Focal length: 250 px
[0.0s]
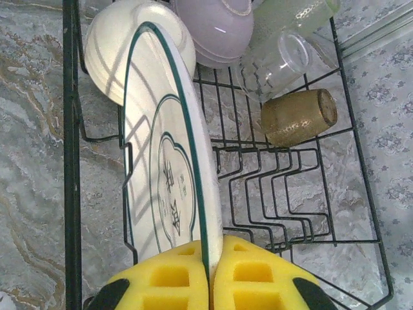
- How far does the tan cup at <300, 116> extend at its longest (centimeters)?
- around 9.9 centimetres
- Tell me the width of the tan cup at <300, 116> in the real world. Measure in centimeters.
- around 6.7 centimetres
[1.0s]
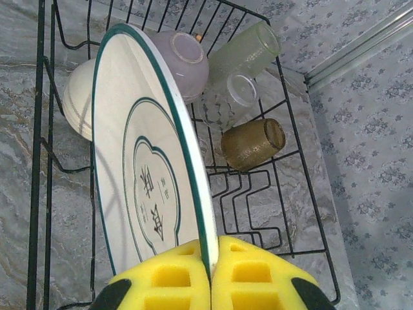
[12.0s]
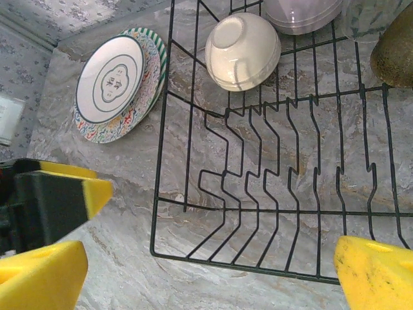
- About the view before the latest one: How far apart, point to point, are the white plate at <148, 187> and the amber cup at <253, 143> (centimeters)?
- around 23.0 centimetres
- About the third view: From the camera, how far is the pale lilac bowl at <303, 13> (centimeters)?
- around 32.8 centimetres
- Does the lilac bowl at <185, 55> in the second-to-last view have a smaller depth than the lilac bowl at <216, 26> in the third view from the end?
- no
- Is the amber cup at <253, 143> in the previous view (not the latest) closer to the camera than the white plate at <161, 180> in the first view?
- no
